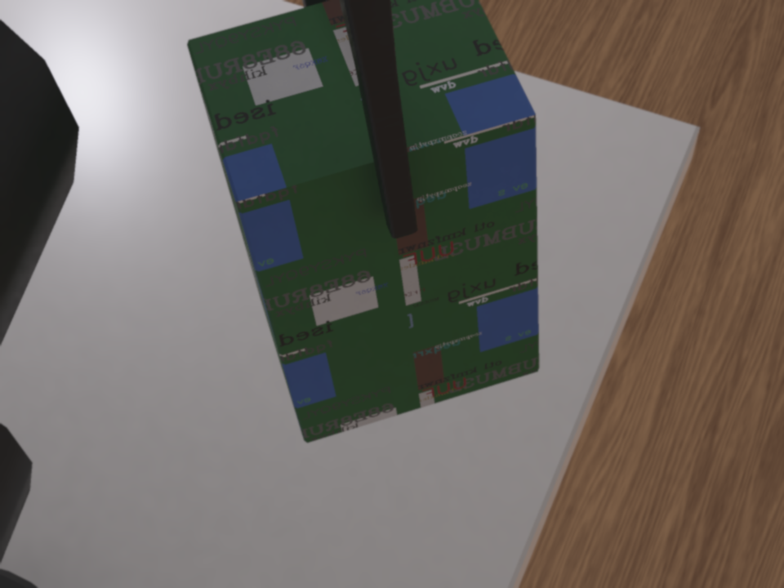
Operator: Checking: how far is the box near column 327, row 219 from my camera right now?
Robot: The camera sees the box near column 327, row 219 at a depth of 0.372m.
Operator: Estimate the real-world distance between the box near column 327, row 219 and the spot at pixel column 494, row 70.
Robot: A string stretched from the box near column 327, row 219 to the spot at pixel column 494, row 70 would measure 0.058m.
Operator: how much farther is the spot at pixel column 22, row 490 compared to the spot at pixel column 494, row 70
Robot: Compared with the spot at pixel column 494, row 70, the spot at pixel column 22, row 490 is farther from the lens by 0.118m.
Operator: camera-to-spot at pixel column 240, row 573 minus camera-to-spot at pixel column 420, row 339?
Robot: The distance from the camera to the spot at pixel column 240, row 573 exceeds that to the spot at pixel column 420, row 339 by 0.209m.
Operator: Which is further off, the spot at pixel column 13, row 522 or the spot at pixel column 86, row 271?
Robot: Depth comparison of the spot at pixel column 13, row 522 and the spot at pixel column 86, row 271: the farther is the spot at pixel column 86, row 271.
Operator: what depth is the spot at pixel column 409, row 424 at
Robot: The spot at pixel column 409, row 424 sits 0.685m from the camera.
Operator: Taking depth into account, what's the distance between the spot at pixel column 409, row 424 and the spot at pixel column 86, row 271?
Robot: The real-world distance between the spot at pixel column 409, row 424 and the spot at pixel column 86, row 271 is approximately 0.189m.
